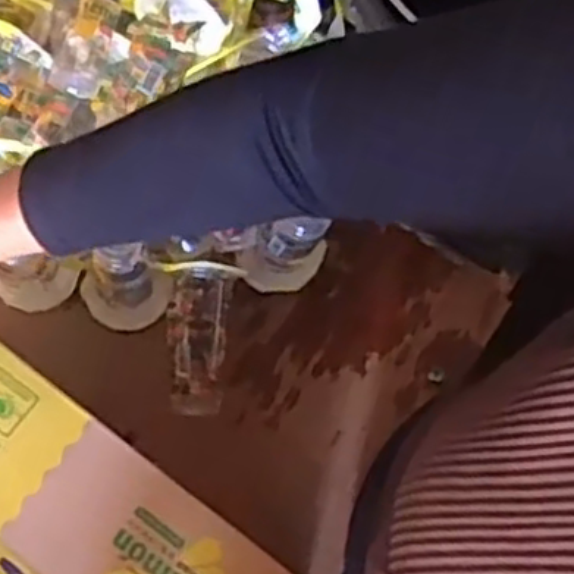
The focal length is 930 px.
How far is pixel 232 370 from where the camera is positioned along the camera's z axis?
2.608 ft

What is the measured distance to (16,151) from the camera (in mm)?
725

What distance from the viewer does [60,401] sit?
0.631 metres

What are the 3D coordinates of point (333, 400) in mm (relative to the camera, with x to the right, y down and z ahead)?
(37, 93, 792)

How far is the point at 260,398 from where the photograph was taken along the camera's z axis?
788mm

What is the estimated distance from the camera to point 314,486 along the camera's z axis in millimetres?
763

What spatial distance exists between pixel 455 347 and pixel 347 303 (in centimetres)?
9.8

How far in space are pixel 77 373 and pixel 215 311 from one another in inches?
5.03

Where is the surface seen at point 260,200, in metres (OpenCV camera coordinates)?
(-0.014, -0.046, 0.495)

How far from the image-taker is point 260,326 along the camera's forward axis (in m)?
0.806

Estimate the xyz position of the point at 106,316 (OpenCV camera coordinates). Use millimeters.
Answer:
(-154, 25, 787)

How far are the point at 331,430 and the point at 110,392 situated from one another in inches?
7.26

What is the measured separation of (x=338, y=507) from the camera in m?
0.758

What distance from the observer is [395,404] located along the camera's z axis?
2.616 ft

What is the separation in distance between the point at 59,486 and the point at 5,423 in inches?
2.20

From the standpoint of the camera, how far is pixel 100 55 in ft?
2.352
